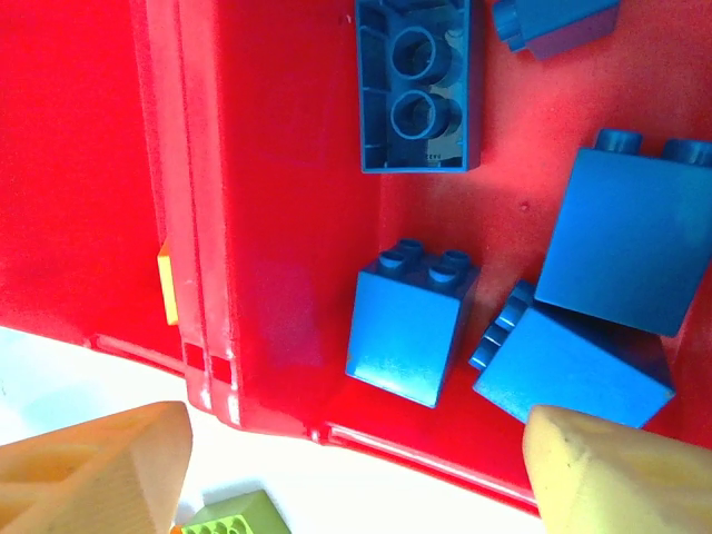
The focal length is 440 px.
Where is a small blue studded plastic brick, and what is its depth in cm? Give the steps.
Location: (547, 28)
Endpoints: (496, 30), (613, 30)
Size in the image = 613 - 496 = 117 px
Real size ~ 2.8 cm
Depth = focal length * real size / size in the image = 440 * 2.8 / 117 = 10.5 cm
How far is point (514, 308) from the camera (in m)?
0.122
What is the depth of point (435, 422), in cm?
14.0
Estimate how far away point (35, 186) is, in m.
0.169
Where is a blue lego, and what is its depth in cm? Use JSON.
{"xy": [412, 308], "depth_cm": 12.8}
